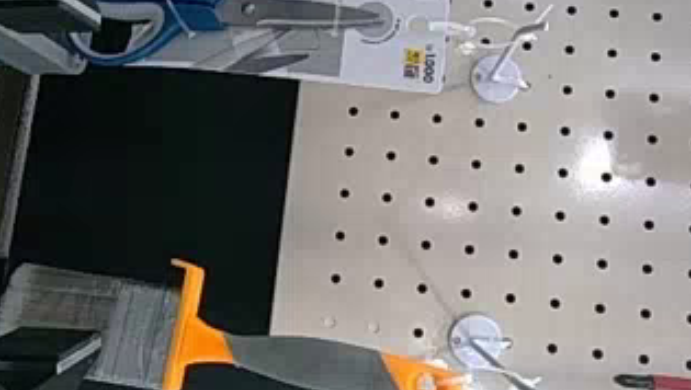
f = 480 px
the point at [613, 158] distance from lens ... 0.361 m.
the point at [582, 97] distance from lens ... 0.365 m.
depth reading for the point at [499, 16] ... 0.375 m.
